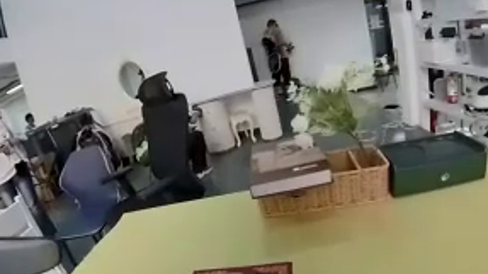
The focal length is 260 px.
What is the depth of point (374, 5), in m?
5.15
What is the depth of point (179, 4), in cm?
314.8
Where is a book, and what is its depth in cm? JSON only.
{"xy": [283, 167], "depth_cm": 52.1}
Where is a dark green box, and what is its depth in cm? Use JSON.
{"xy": [439, 160], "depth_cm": 50.4}
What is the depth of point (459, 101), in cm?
204.0
